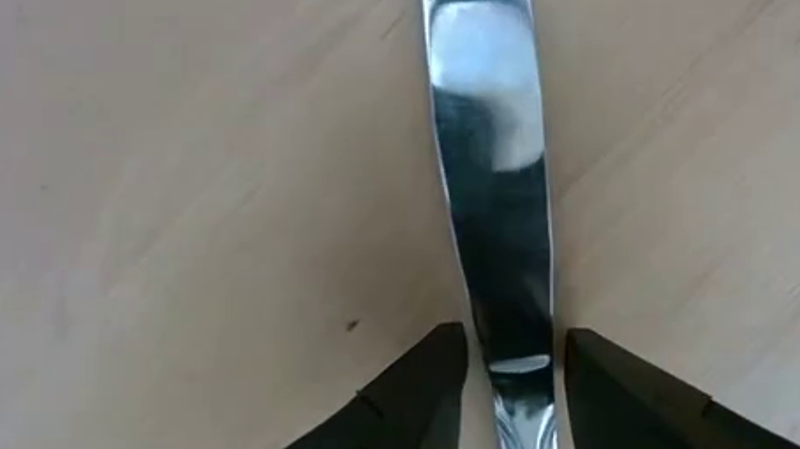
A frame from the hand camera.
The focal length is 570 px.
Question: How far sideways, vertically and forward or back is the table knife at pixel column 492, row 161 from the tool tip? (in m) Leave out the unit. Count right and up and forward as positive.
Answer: [-0.002, +0.038, -0.007]

